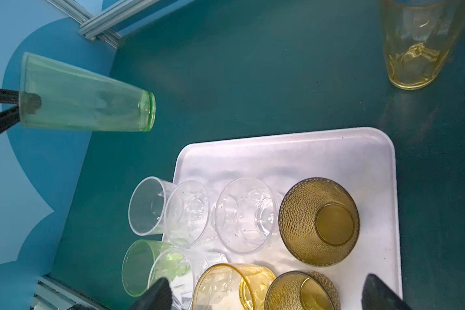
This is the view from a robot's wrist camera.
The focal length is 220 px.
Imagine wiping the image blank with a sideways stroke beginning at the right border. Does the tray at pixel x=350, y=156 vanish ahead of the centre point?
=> yes
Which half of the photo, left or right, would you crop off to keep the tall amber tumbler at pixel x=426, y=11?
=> left
